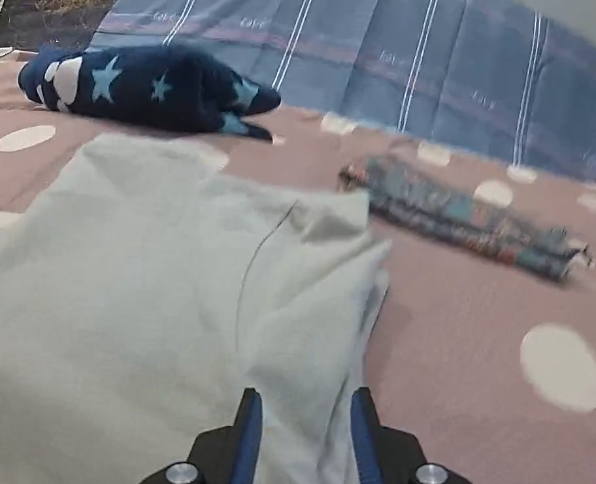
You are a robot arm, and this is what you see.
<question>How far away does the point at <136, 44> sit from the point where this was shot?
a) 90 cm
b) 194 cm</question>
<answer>a</answer>
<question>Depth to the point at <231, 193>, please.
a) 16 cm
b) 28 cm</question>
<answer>b</answer>
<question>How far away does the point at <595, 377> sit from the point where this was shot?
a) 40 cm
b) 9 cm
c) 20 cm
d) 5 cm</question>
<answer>c</answer>
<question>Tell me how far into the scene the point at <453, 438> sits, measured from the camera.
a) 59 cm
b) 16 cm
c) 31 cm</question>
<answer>b</answer>
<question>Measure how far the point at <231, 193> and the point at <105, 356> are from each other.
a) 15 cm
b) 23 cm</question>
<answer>a</answer>
